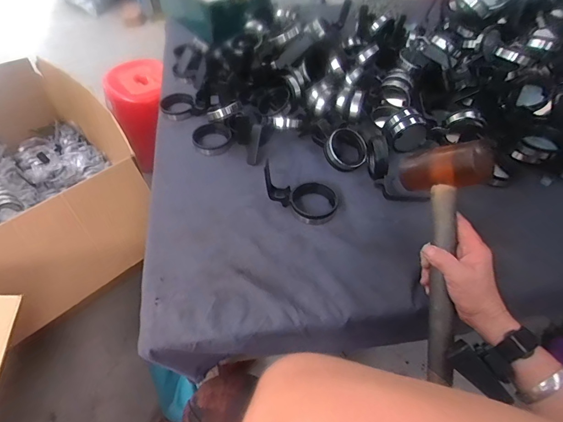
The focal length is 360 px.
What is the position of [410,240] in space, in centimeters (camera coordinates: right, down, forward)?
(18.5, 4.3, 52.2)

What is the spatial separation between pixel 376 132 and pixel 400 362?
57.7 cm

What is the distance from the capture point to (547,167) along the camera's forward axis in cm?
58.9

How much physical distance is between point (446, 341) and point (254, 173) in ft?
1.201

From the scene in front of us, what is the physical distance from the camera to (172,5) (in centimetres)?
94.7

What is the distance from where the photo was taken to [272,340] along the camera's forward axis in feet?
1.452

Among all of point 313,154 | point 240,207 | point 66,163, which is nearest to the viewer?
point 240,207

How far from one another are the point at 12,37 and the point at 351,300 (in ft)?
7.645

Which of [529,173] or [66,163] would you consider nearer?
[529,173]

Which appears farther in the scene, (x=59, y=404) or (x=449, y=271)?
(x=59, y=404)

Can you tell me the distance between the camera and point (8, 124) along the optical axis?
1.210 meters

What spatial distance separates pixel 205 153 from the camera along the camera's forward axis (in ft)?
2.079

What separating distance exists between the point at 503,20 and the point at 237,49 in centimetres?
48.8

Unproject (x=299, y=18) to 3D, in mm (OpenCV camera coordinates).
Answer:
(46, -490, 913)

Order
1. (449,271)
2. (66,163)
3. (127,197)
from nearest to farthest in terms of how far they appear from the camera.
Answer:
(449,271)
(127,197)
(66,163)

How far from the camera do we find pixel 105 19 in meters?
2.016

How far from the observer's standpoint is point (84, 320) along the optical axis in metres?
0.896

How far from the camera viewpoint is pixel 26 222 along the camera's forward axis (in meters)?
0.666

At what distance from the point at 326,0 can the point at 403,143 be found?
1.915 metres

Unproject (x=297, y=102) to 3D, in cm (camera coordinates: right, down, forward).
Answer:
(3.0, -20.4, 67.5)

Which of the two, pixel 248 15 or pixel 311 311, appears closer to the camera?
pixel 311 311

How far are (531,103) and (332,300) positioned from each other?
21.37 inches

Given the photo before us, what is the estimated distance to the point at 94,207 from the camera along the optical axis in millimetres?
751
